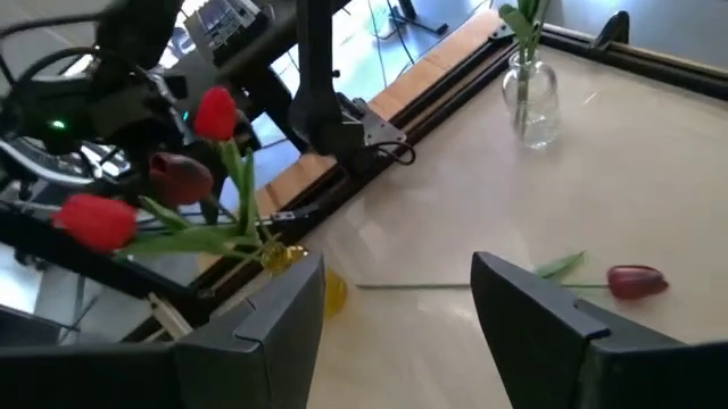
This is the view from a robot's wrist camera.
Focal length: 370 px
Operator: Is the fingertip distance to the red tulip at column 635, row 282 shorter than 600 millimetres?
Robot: Yep.
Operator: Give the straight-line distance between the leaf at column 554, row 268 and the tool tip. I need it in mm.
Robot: 359
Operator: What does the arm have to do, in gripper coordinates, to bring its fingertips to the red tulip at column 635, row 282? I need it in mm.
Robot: right 240 / down 136 / forward 204
